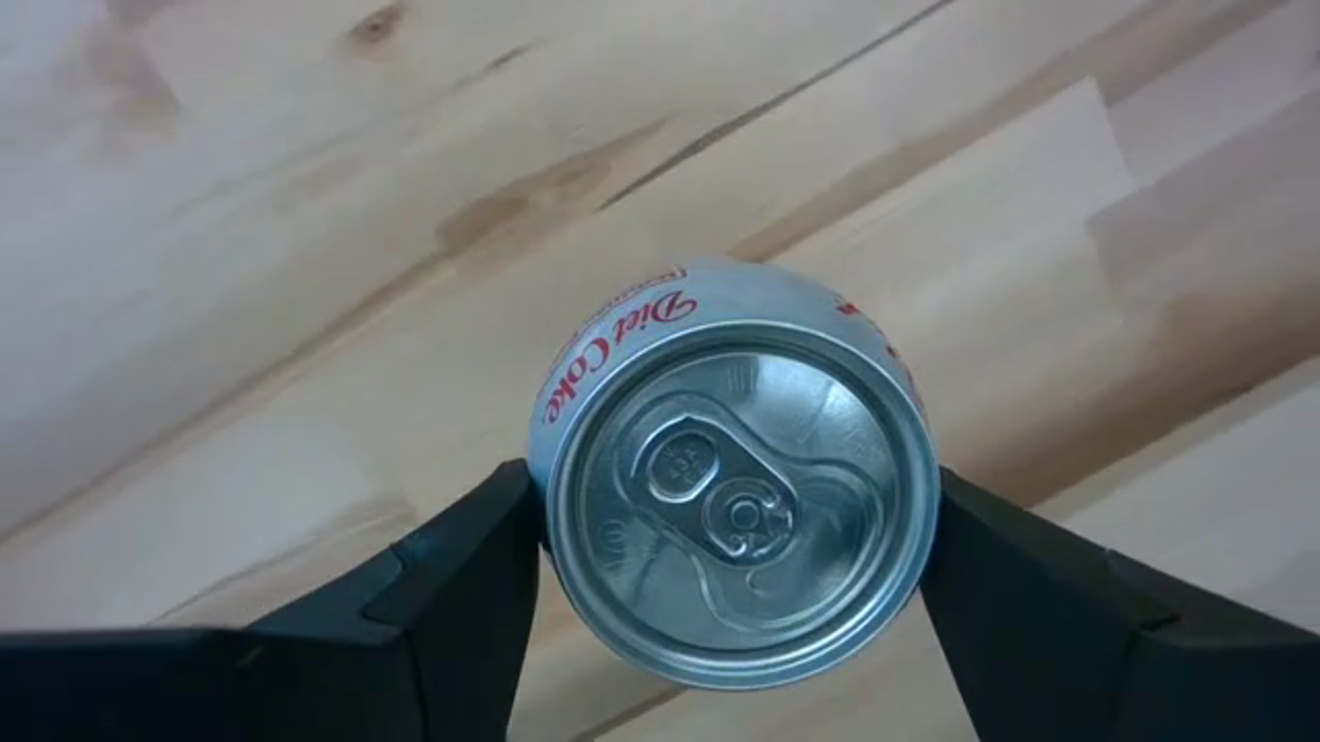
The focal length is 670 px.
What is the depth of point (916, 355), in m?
0.246
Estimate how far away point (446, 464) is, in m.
0.247
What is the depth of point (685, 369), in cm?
8.8
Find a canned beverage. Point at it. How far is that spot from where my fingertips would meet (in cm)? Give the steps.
Where the fingertips would meet: pixel (728, 493), depth: about 11.0 cm
Canned beverage: pixel (731, 452), depth: about 8.9 cm
Forward = object depth - fingertip depth = 8.9 - 11.0 = -2.1 cm
Right of the fingertips: about -0.1 cm
Down from the fingertips: about -0.9 cm
Distance = sqrt(forward^2 + right^2 + down^2) = sqrt((-2.1)^2 + (-0.1)^2 + (-0.9)^2) = 2.3 cm
